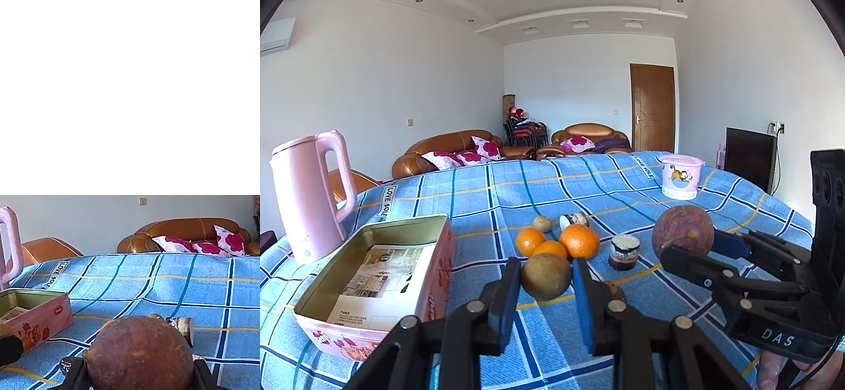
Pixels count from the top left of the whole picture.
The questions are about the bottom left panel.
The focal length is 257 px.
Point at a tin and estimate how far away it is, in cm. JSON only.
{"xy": [26, 316], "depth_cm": 29.5}
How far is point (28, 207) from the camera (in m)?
2.187
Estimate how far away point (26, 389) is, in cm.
21.7
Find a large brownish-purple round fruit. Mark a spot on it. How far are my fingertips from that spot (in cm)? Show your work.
Where the fingertips would meet: pixel (138, 369), depth ≈ 12.9 cm
Large brownish-purple round fruit: pixel (139, 365), depth ≈ 9.6 cm
Ahead = object depth − fingertip depth = 9.6 − 12.9 = -3.3 cm
Right of the fingertips ≈ 0.0 cm
Down from the fingertips ≈ -1.1 cm
Total distance = √(ahead² + right² + down²) = √((-3.3)² + 0.0² + (-1.1)²) = 3.5 cm
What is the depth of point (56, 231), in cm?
239.7
